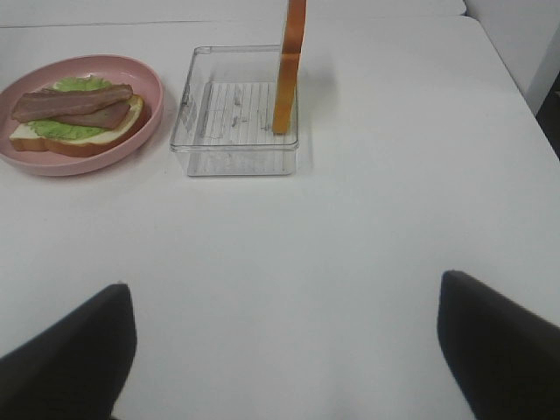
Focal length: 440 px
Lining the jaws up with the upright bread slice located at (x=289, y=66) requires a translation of 0.017 meters right and 0.035 meters up.
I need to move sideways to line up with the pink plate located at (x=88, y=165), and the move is 0.197 meters left.
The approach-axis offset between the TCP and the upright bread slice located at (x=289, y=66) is 0.363 meters.
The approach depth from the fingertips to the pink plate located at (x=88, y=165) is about 0.352 meters.
